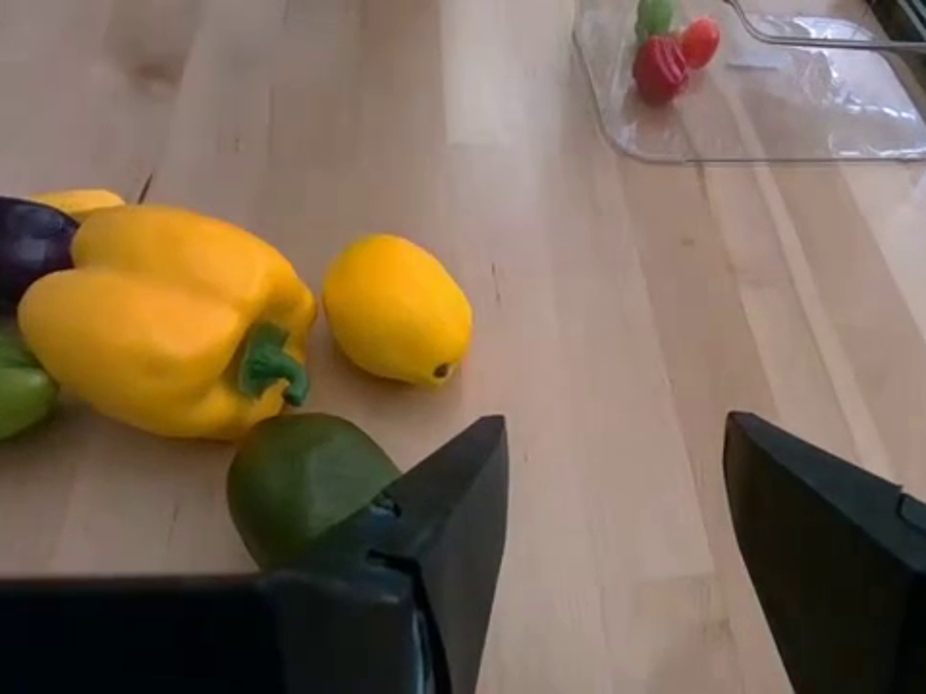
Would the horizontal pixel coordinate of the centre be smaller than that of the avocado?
No.
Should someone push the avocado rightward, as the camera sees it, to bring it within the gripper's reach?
Yes.
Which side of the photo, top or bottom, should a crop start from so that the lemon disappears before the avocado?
Top.
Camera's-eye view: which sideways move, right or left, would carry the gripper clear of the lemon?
Right.
